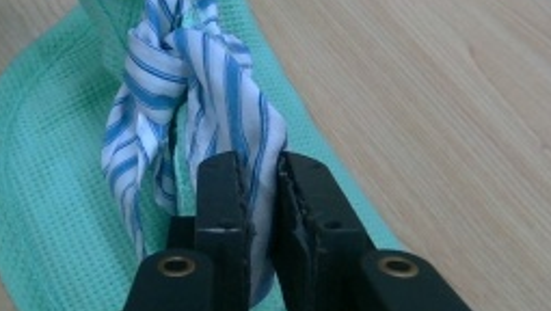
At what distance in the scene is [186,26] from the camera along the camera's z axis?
0.343 ft

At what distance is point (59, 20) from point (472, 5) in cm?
20.5

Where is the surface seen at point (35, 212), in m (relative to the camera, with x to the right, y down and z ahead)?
(-0.087, 0.021, 0.160)

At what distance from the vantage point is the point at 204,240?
0.230ft

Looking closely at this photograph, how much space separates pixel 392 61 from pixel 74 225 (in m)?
0.158

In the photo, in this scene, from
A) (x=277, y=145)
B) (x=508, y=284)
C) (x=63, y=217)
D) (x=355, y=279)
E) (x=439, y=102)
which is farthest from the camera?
(x=439, y=102)

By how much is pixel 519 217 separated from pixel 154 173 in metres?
0.158

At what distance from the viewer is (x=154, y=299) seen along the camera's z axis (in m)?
0.059

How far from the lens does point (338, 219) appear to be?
0.241 ft

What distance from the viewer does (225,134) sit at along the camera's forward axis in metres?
0.093

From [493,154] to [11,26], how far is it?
21.8 centimetres

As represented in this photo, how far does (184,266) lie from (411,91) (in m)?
0.178

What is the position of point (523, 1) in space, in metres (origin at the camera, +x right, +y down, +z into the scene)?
(0.130, -0.082, 0.266)

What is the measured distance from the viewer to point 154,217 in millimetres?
115

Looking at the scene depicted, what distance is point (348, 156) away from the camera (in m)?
0.198

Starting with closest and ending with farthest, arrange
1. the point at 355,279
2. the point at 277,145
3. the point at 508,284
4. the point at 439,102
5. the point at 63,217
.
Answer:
the point at 355,279 < the point at 277,145 < the point at 63,217 < the point at 508,284 < the point at 439,102

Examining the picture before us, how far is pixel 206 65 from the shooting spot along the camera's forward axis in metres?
0.093

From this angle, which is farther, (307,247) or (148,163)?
(148,163)

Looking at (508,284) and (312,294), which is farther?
(508,284)

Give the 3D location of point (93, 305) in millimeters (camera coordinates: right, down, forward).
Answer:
(-60, 49, 147)

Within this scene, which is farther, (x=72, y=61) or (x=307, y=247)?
(x=72, y=61)

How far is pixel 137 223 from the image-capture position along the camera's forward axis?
0.105 meters

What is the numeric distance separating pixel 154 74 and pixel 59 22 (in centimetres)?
12.9
